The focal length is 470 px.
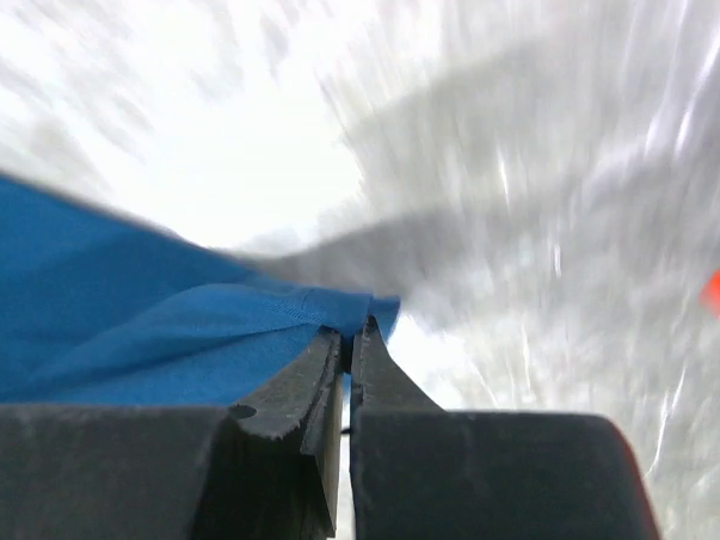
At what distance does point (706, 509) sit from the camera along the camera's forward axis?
0.289m

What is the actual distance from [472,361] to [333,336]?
0.195 meters

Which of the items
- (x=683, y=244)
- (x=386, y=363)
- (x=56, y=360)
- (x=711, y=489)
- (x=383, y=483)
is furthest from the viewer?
(x=56, y=360)

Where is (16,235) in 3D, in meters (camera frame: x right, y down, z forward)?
(-0.241, -0.024, 0.330)

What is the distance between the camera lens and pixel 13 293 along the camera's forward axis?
1.108 ft

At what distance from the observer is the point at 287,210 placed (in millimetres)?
296

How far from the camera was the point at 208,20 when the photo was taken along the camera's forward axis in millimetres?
276

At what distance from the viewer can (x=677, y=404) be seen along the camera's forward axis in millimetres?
276

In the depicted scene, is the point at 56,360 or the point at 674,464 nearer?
the point at 674,464

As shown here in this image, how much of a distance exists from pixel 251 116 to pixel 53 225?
16.4cm

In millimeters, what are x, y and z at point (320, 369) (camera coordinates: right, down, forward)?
(-8, 21, 98)

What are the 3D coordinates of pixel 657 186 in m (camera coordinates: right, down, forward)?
(0.162, -0.045, 0.250)

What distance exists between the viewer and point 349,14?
0.852 ft

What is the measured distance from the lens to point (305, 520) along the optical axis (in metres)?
0.066

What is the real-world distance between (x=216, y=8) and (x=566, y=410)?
323 millimetres

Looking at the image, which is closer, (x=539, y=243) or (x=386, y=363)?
(x=386, y=363)

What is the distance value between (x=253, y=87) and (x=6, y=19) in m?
0.172

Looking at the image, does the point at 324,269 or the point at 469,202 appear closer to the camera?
the point at 469,202

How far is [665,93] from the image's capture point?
0.238m

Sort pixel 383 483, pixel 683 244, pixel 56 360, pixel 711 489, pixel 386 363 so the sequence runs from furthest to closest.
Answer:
pixel 56 360, pixel 711 489, pixel 683 244, pixel 386 363, pixel 383 483

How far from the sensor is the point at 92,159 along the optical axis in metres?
0.314

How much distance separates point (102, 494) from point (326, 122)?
26.7 cm

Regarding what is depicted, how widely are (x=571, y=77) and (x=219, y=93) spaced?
0.202 m
